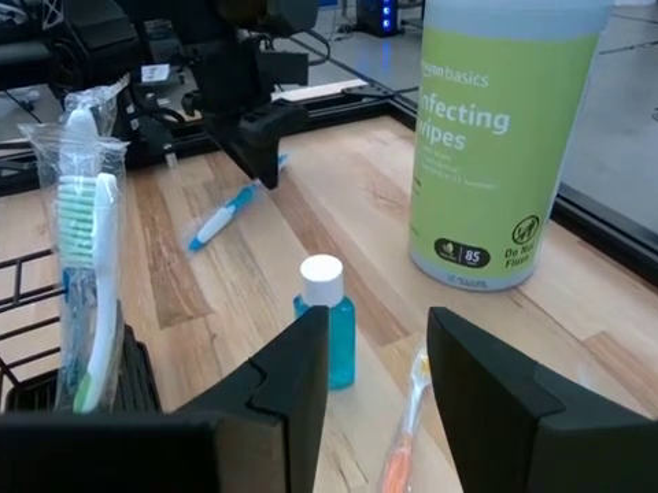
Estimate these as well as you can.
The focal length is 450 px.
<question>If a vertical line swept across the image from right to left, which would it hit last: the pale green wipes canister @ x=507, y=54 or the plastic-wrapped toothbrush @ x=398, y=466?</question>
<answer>the plastic-wrapped toothbrush</answer>
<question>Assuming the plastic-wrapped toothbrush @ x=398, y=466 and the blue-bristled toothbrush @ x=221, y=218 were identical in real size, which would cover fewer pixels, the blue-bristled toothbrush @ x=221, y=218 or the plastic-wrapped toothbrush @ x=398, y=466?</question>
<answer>the blue-bristled toothbrush</answer>
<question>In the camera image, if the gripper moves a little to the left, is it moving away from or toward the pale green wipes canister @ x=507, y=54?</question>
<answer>away from</answer>
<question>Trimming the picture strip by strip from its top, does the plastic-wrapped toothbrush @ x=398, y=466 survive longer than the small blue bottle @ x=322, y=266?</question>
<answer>yes</answer>
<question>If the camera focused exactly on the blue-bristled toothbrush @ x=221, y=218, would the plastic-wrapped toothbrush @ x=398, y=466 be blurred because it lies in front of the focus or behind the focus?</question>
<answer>in front of the focus</answer>
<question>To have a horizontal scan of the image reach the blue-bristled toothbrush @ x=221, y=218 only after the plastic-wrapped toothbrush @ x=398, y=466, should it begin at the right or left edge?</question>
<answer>right</answer>
